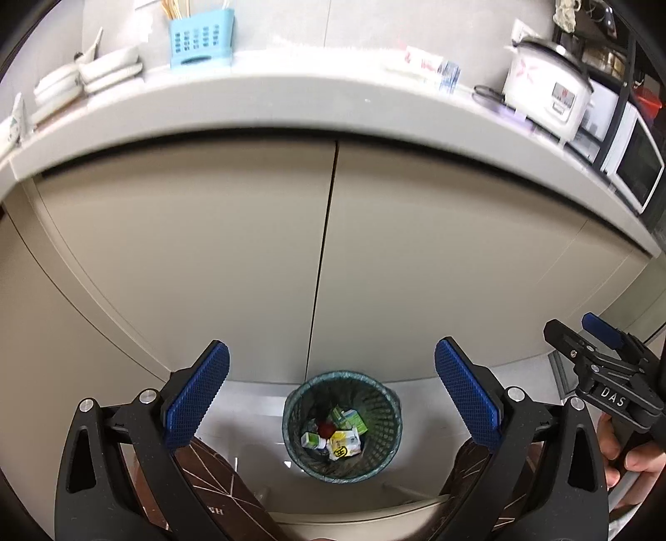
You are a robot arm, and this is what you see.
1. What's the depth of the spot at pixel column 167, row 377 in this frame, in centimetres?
64.3
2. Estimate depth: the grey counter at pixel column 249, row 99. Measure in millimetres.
134
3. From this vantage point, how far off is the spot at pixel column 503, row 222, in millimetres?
246
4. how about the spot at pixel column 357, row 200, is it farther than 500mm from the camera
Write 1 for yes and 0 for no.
0
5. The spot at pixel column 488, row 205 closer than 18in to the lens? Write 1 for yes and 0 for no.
1
